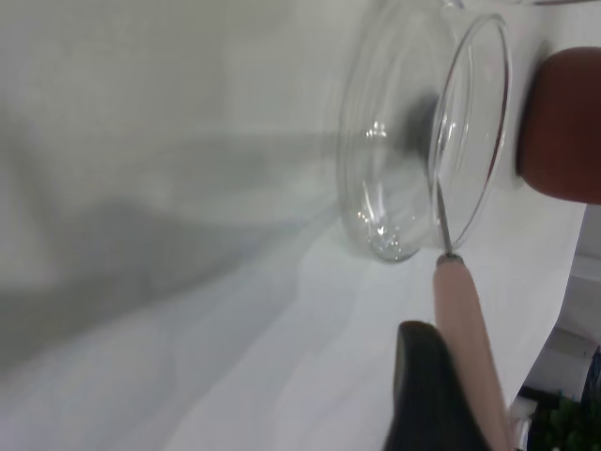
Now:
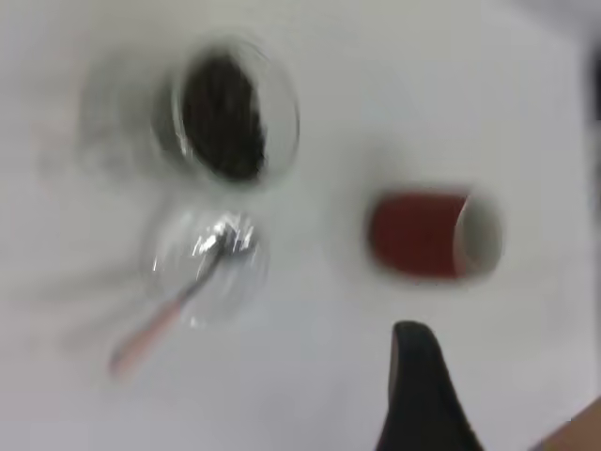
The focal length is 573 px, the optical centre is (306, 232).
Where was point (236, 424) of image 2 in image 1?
[381, 394]
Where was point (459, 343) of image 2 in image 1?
[533, 255]
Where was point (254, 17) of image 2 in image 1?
out of view
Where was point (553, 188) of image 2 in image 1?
out of view
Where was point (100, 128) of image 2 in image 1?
out of view
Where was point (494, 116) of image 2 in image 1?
out of view
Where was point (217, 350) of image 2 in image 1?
[387, 281]
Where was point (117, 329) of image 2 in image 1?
[291, 246]
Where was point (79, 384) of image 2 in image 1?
[222, 371]
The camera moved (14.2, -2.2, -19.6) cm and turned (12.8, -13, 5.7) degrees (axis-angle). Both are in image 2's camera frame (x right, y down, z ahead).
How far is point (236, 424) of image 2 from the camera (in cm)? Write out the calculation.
Match in image 1: (381, 394)
Lens distortion: small
Without the rotation = (381, 394) rotated by (-12.8, 13, -5.7) degrees = (561, 544)
Disparity in x = 561 - 236 = 325 px
Pixels from centre = 561 - 306 = 255 px
Depth = (focal length * move right - pixels from centre * move ahead) / disparity = (573 * 14.2 - 255 * (-19.6)) / 325 = (8136.6 - (-4998)) / 325 = 13134.6 / 325 = 40.4 cm
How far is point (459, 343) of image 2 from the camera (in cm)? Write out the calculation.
Match in image 1: (533, 255)
Lens distortion: small
Without the rotation = (533, 255) rotated by (-12.8, 13, -5.7) degrees = (721, 365)
Disparity in x = 721 - 459 = 262 px
Pixels from centre = 721 - 306 = 415 px
Depth = (focal length * move right - pixels from centre * move ahead) / disparity = (573 * 14.2 - 415 * (-19.6)) / 262 = (8136.6 - (-8134)) / 262 = 16270.6 / 262 = 62.1 cm
